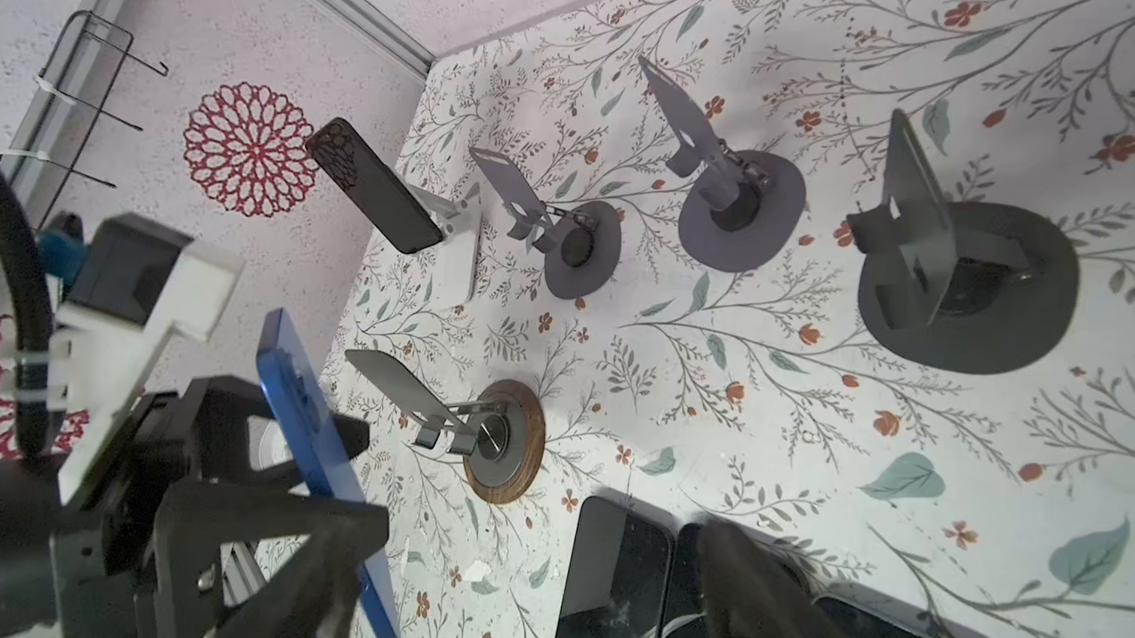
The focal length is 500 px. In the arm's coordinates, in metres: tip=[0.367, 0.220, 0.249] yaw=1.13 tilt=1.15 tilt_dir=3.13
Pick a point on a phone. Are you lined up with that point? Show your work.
Phone: pixel (342, 153)
Where the gripper would land if it went straight down: (864, 570)
Gap right in the image ~ -0.305 m
Gap up in the image ~ 0.319 m
Image right, in the arm's axes = (cos(yaw), sin(yaw)) = (cos(1.13), sin(1.13)) = (0.427, 0.904)
Image up, in the arm's axes = (-sin(yaw), cos(yaw)) = (-0.904, 0.427)
Move = gap right * image right + gap up * image up = -0.305 * (0.427, 0.904) + 0.319 * (-0.904, 0.427) = (-0.419, -0.140) m
Goal = tip + move = (0.367, 0.220) + (-0.419, -0.140) = (-0.052, 0.080) m
Length of the move = sqrt((-0.419)**2 + (-0.140)**2) = 0.442 m
Lined up (within 0.02 m)? 0.442 >= 0.02, so no
